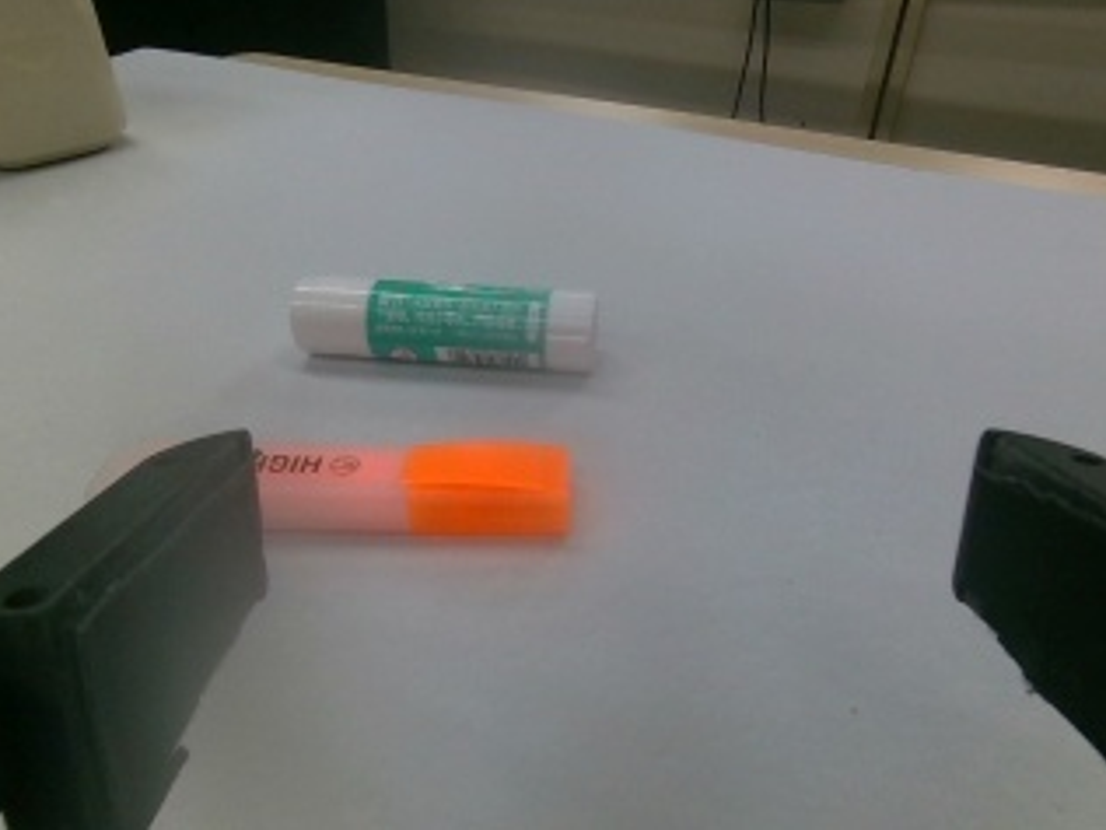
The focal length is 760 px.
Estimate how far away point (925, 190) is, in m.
0.353
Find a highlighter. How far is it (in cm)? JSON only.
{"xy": [411, 492], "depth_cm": 18.3}
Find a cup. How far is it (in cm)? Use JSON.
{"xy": [12, 68], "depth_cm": 37.0}
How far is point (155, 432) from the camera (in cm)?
22.4
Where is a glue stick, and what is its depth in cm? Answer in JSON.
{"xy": [442, 323], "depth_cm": 23.4}
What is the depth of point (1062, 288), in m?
0.281
